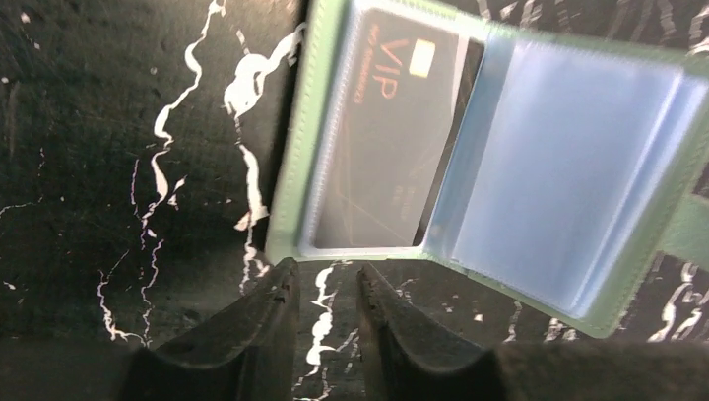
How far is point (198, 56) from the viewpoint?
13.1cm

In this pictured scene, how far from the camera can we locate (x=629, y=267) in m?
0.151

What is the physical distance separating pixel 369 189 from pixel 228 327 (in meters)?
0.094

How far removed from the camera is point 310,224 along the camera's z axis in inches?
6.38

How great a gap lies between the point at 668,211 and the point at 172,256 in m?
0.169

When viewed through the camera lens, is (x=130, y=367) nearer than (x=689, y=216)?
Yes

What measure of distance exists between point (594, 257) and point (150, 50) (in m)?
0.163

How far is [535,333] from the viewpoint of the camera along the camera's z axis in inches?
10.73

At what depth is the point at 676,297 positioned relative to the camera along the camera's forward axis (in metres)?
0.340

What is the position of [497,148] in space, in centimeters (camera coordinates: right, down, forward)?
(5.5, -2.0, 16.9)

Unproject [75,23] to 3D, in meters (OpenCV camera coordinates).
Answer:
(-0.077, -0.049, 0.114)

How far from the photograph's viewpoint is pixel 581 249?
15.6cm

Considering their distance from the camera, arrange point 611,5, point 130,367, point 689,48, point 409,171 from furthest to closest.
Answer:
point 689,48
point 611,5
point 409,171
point 130,367

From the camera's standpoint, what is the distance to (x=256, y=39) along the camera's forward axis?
0.137 m

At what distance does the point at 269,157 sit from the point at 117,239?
59 mm

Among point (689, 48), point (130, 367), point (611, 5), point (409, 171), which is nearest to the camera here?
point (130, 367)

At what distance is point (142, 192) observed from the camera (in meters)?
0.138

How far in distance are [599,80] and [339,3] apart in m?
0.090

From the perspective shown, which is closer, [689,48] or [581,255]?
[581,255]

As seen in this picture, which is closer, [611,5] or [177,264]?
[177,264]

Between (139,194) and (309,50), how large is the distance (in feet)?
0.243

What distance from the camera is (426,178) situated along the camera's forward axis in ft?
0.581

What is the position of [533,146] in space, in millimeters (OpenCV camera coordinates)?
(66, -20, 161)
